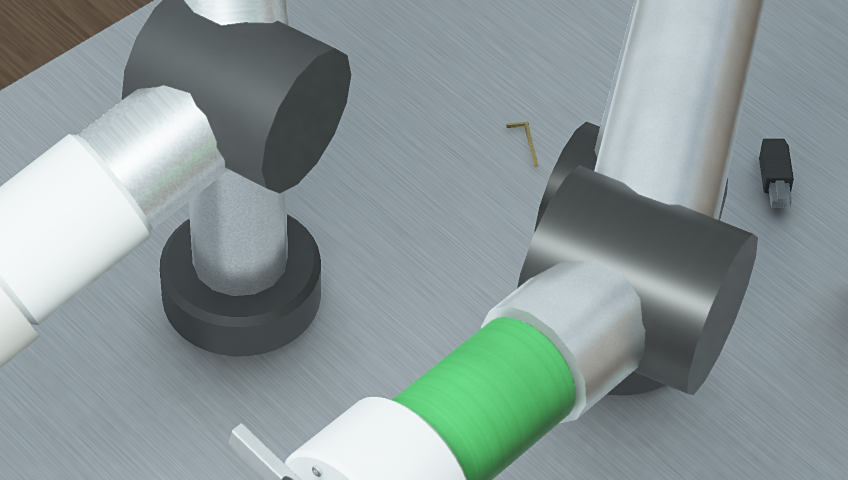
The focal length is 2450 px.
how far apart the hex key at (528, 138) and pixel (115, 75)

0.3 m

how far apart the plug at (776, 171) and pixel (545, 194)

0.2 m

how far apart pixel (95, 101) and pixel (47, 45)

1.3 m

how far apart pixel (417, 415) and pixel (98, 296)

0.5 m

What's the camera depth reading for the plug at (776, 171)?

1.5 m

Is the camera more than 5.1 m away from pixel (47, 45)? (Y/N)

N

